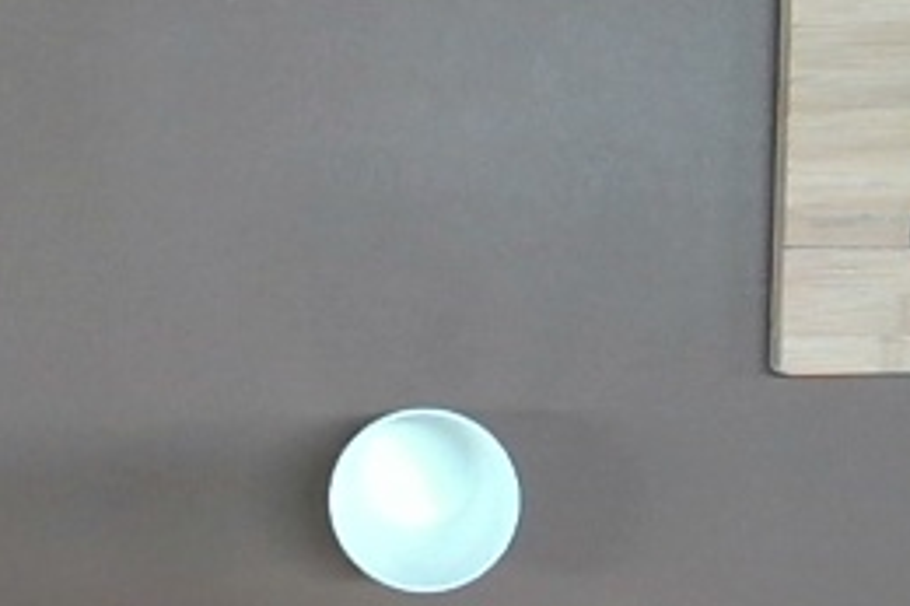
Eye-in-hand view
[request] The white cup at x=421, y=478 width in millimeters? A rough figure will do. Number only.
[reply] 81
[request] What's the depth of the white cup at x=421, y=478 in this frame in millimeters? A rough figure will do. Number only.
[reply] 619
